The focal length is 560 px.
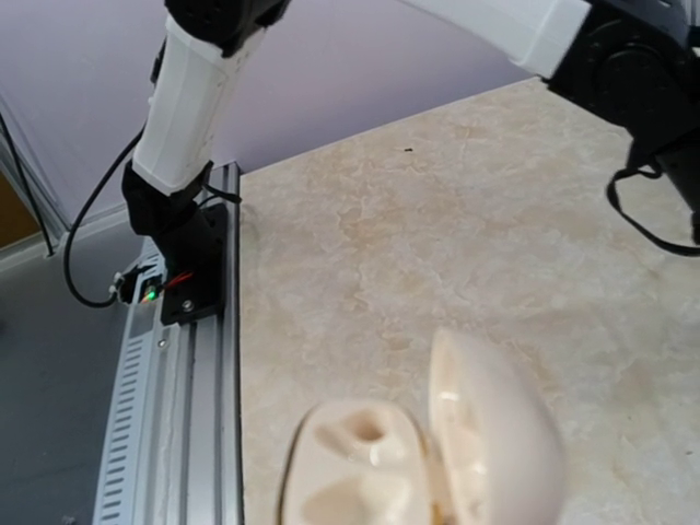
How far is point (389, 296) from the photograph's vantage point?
49.8cm

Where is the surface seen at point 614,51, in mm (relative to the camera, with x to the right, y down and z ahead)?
(131, -102, 245)

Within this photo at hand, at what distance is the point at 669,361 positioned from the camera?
36.2cm

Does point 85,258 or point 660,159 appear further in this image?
point 85,258

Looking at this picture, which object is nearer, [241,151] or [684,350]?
[684,350]

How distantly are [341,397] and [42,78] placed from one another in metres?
0.592

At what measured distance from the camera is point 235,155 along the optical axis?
80.2 centimetres

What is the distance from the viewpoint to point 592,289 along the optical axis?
0.433 metres

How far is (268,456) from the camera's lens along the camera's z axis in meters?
0.407

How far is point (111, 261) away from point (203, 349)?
0.859 feet

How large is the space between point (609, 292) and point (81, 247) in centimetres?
67.8

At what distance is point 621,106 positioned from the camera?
0.848ft

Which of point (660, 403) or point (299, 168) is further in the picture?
point (299, 168)

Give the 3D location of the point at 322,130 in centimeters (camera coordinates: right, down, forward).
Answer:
(-3.2, -19.1, 79.2)

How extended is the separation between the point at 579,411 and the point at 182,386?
333 millimetres

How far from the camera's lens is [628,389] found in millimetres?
357

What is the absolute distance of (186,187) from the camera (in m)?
0.525

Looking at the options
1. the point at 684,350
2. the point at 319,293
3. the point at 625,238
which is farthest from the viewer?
the point at 319,293

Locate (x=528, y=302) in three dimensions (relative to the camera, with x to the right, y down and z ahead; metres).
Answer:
(0.151, 0.032, 0.445)

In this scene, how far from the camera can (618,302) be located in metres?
0.415

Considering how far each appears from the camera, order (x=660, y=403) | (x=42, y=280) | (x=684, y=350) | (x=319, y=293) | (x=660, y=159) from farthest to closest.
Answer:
1. (x=42, y=280)
2. (x=319, y=293)
3. (x=684, y=350)
4. (x=660, y=403)
5. (x=660, y=159)

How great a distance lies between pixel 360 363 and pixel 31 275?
550 mm

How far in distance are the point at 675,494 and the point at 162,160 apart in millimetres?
469
